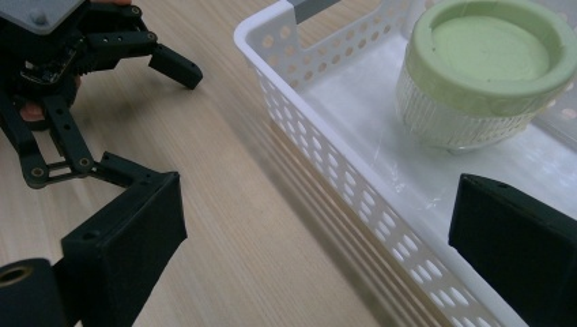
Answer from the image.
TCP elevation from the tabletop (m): 0.086
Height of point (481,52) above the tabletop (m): 0.066
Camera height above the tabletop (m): 0.190
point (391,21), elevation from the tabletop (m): 0.020
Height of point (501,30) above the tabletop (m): 0.066
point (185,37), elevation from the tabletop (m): 0.000
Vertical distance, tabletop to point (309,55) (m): 0.034
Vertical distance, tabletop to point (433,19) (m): 0.073
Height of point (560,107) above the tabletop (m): 0.017
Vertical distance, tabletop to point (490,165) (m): 0.000
